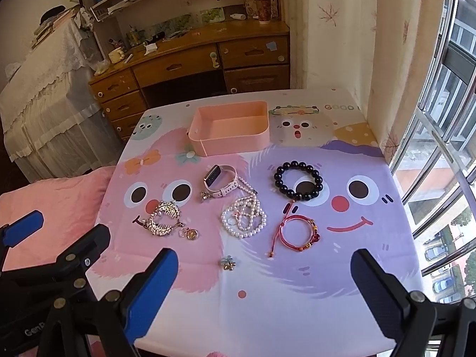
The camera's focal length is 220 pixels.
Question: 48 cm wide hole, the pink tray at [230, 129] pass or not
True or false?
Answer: true

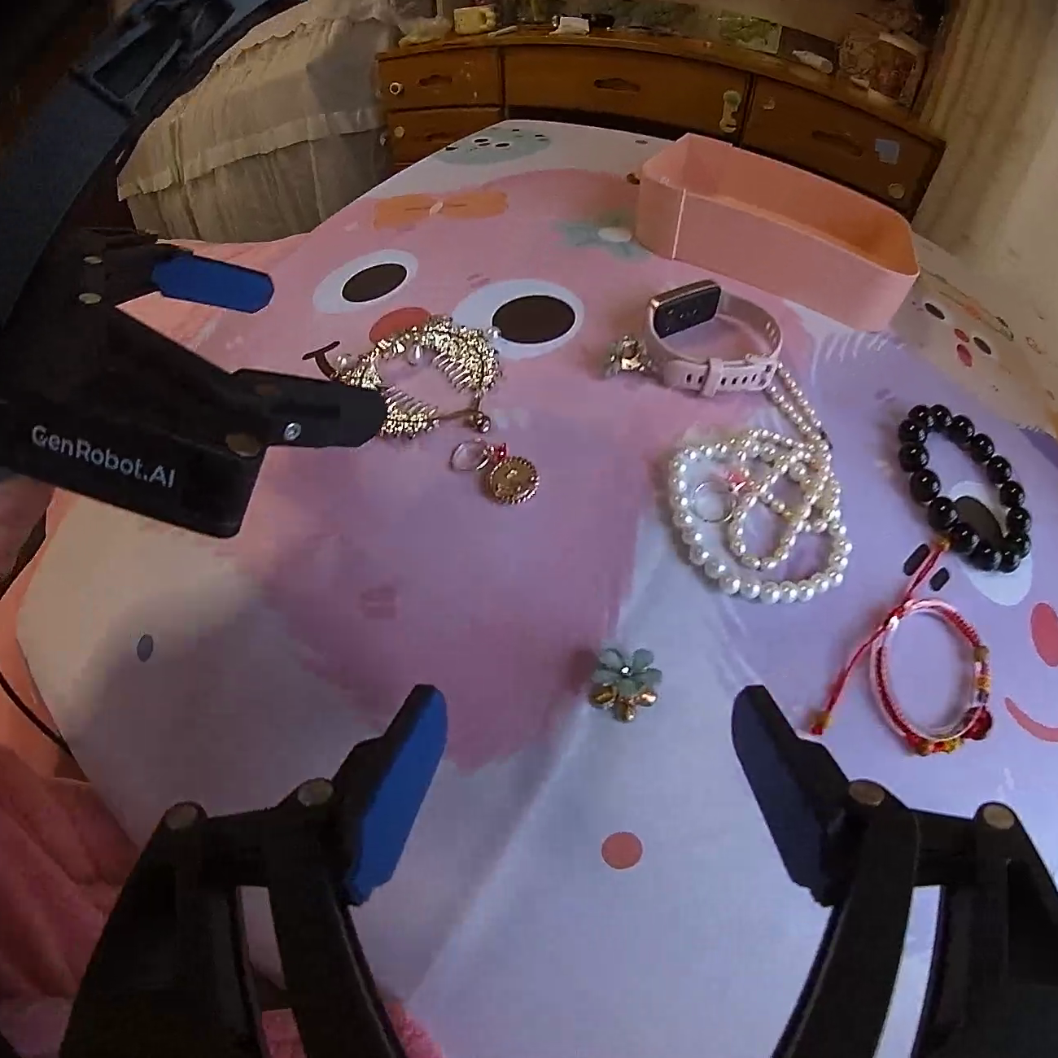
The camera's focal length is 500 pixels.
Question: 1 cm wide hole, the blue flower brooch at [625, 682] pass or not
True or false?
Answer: false

